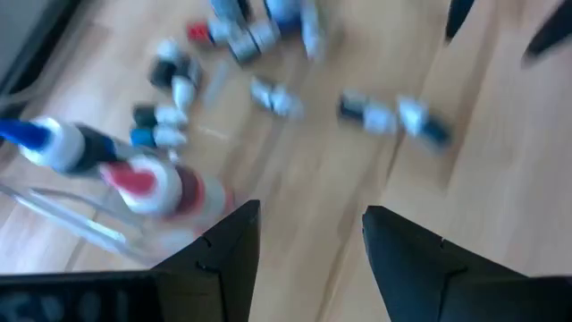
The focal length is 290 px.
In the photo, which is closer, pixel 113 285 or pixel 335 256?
pixel 113 285

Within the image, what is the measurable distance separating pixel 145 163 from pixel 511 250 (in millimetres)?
252

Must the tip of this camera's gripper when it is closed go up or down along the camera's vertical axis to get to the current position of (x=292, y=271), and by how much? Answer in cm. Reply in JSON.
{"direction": "down", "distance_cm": 6.5}

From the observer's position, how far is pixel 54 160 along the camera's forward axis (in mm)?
166

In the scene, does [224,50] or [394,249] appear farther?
[224,50]

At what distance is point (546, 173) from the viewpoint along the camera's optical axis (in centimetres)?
21.5

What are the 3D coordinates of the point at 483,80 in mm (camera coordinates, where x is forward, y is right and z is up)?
(238, 162, 69)

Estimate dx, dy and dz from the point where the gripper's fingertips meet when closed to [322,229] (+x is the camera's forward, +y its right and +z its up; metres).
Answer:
(0.119, 0.017, -0.033)

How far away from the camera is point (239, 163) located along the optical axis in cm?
25.1

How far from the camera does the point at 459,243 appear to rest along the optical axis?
213mm

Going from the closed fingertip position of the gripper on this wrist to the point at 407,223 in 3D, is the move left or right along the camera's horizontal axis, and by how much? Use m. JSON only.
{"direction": "right", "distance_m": 0.026}

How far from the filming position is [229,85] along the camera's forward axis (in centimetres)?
27.0

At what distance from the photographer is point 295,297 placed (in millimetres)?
220

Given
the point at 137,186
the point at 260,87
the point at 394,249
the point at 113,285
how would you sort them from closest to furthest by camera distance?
the point at 113,285 → the point at 394,249 → the point at 137,186 → the point at 260,87

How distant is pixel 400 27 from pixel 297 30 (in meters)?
0.09

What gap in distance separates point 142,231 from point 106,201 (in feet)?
0.15

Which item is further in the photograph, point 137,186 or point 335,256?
point 335,256

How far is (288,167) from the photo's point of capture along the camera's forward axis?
244 mm

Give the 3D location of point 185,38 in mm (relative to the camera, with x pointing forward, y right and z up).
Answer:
(289, -104, 125)

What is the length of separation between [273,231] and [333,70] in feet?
0.49

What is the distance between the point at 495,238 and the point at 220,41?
28.1 centimetres

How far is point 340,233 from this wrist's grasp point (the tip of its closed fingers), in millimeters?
126

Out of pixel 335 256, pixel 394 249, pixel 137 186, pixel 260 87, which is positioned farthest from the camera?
pixel 260 87

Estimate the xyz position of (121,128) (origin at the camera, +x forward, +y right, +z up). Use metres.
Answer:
(0.276, -0.161, 0.034)

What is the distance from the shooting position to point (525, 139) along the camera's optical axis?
22.3 centimetres

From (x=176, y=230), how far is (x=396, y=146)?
196 mm

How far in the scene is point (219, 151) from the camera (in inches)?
10.08
